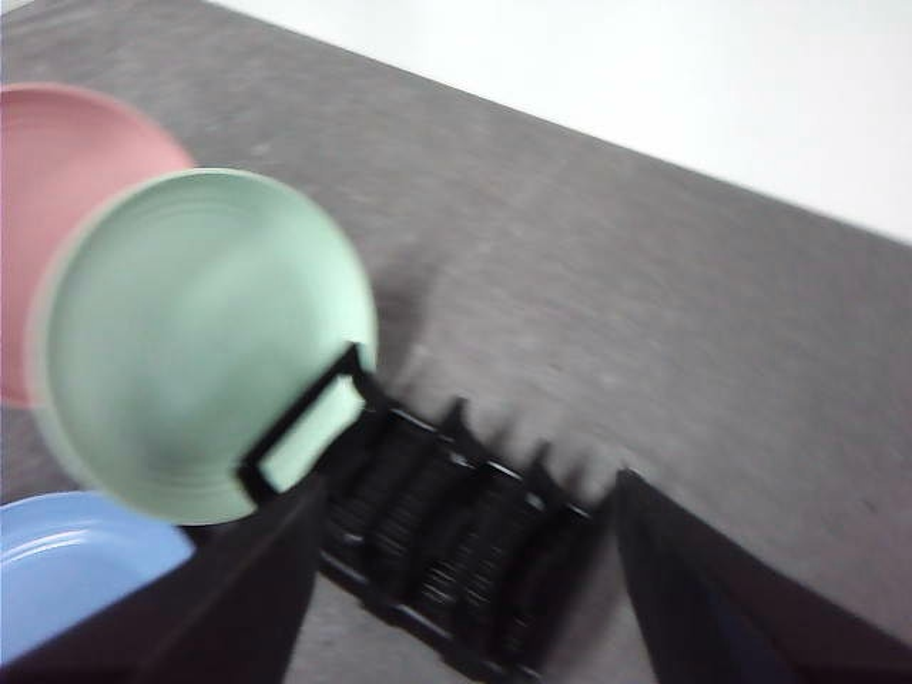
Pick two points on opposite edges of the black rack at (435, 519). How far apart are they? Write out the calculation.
Physical span ≈ 18.3 cm
Edge pixels: (283, 412), (568, 601)
Span in the image = √((568 - 283)² + (601 - 412)²) = 342 px
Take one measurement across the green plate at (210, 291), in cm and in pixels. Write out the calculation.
Physical span ≈ 19.7 cm
Edge pixels: (75, 476), (309, 201)
Span in the image = √((309 - 75)² + (476 - 201)²) = 361 px
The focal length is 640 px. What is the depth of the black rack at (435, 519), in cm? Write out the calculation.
Distance from the camera = focal length × physical span / span in the image = 640 × 18.3 / 342 = 34.2 cm
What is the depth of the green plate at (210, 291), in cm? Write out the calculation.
Distance from the camera = focal length × physical span / span in the image = 640 × 19.7 / 361 = 34.9 cm
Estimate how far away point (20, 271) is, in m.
0.410
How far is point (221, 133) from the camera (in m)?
0.638
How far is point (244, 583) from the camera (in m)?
0.087
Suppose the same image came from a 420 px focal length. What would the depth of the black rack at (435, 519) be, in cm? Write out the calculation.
Distance from the camera = focal length × physical span / span in the image = 420 × 18.3 / 342 = 22.5 cm
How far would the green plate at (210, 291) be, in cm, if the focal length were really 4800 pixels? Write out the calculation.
Distance from the camera = focal length × physical span / span in the image = 4800 × 19.7 / 361 = 261.9 cm
